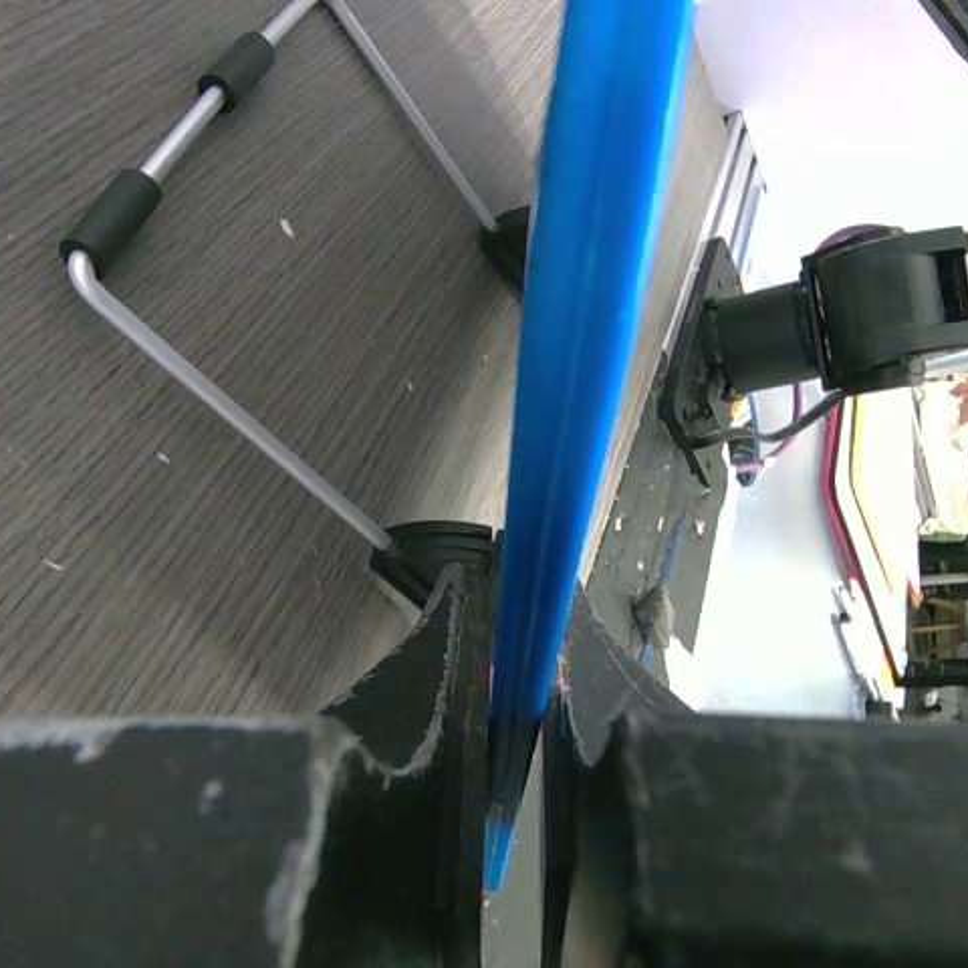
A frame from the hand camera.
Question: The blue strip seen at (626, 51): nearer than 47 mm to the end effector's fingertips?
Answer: no

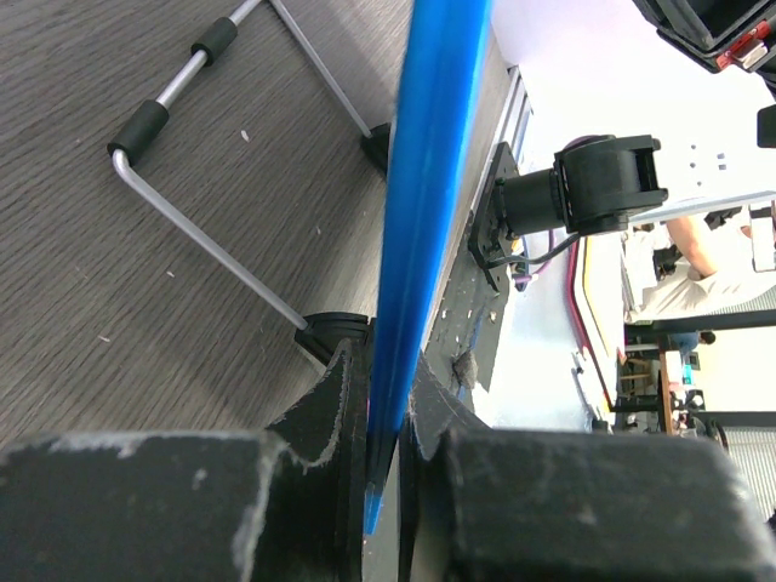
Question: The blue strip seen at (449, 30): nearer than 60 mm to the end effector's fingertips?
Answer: no

